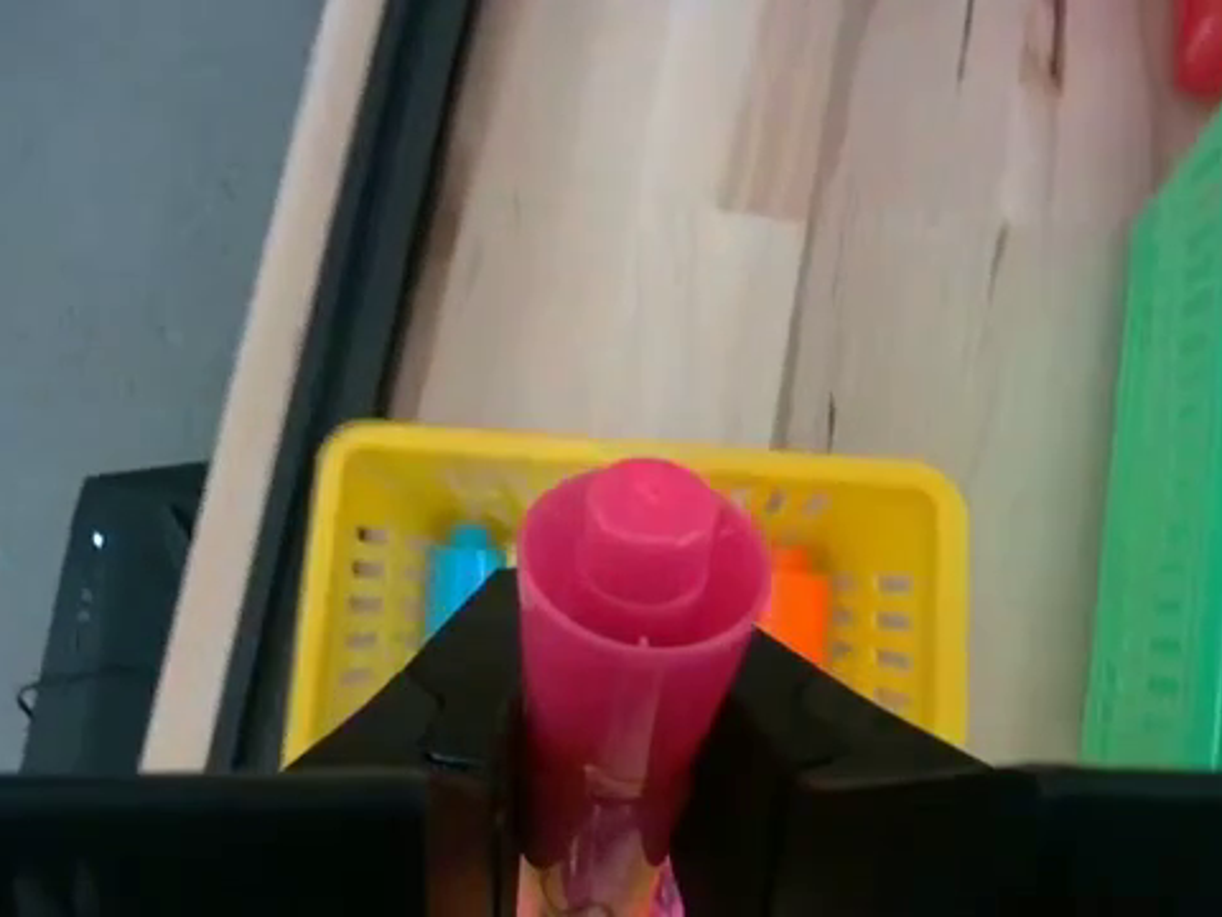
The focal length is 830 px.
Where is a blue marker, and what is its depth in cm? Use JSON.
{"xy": [464, 559], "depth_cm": 18.9}
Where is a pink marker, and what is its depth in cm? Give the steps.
Location: (645, 584)
Opposite edges: (526, 688), (729, 682)
Span in pixels = √((729 − 526)² + (688 − 682)²) = 203 px
Actual span ≈ 1.6 cm
Distance from the camera = focal length × actual span / span in pixels = 830 × 1.6 / 203 = 6.5 cm
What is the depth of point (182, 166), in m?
1.265
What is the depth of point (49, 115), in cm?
131.9
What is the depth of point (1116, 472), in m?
0.179
